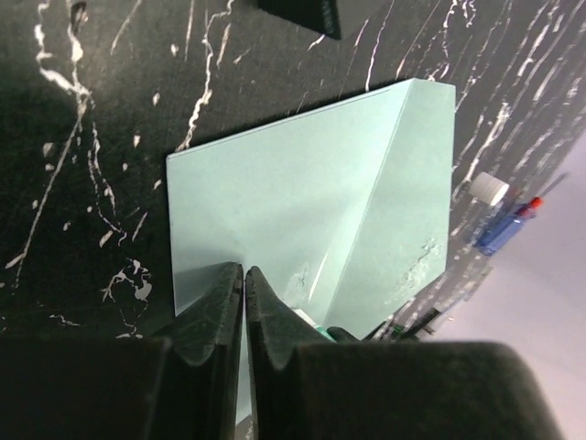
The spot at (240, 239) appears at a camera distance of 0.140 m.
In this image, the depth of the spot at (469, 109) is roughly 0.229 m.
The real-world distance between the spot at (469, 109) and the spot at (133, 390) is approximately 0.239 m.
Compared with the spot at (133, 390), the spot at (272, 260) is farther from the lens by 0.133 m.
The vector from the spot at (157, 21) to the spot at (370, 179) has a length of 0.128 m.
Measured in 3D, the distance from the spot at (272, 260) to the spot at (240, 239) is 0.028 m.
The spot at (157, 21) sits 0.077 m from the camera.
